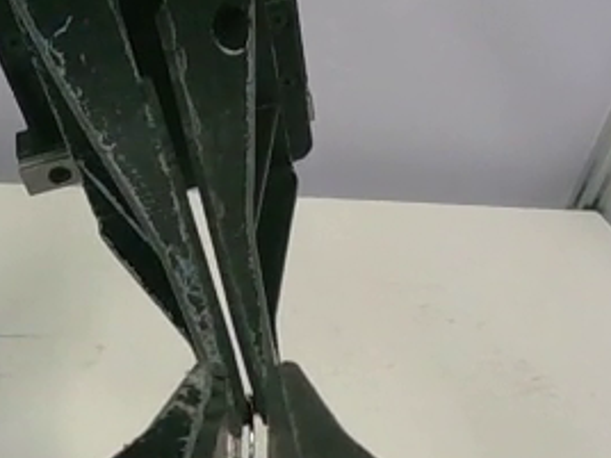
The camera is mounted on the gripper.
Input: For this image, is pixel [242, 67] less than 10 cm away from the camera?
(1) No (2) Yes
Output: 1
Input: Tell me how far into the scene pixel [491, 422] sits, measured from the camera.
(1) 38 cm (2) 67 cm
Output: 2
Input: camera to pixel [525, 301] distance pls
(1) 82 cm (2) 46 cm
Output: 1
